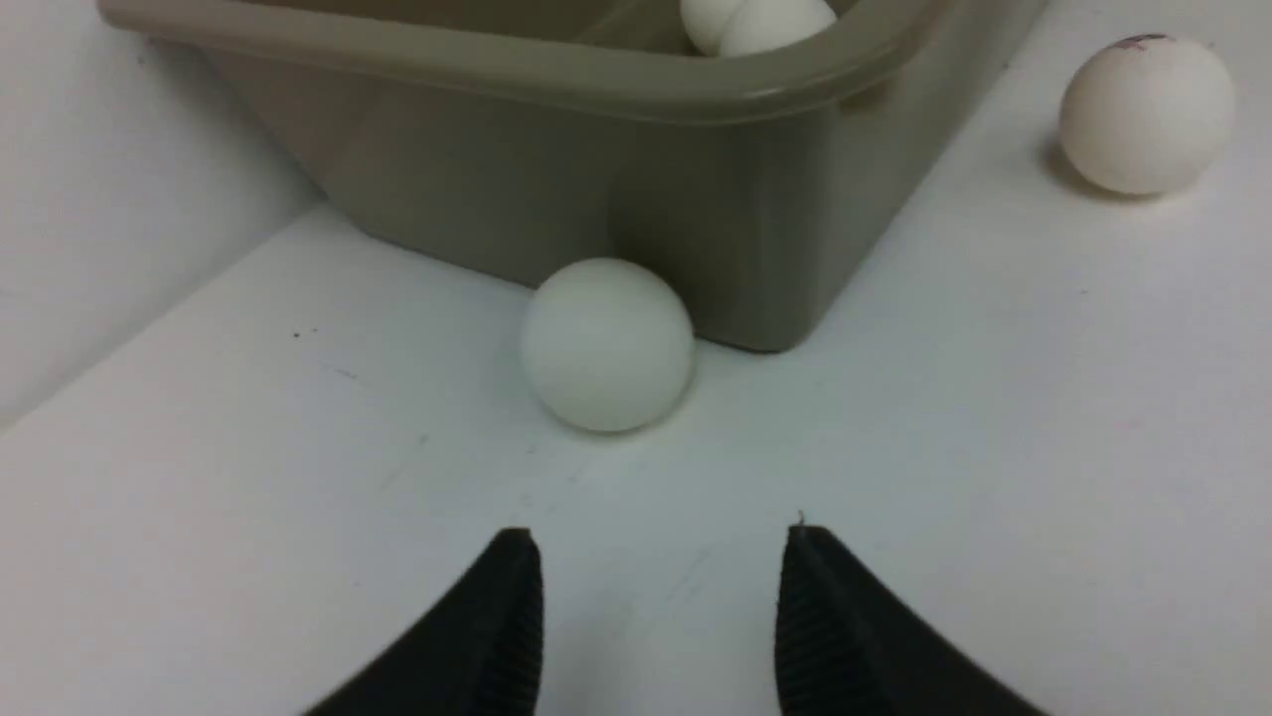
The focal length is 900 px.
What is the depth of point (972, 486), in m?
0.172
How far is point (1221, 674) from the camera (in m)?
0.139
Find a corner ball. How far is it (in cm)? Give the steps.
Position in the image: (606, 344)
Endpoints: (580, 260), (634, 431)
Apparent span = sqrt((634 - 580)^2 + (431 - 260)^2) = 179 px
True span ≈ 4.0 cm
Depth = focal length * true span / apparent span = 900 * 4.0 / 179 = 20.1 cm
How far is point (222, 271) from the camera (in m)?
0.296
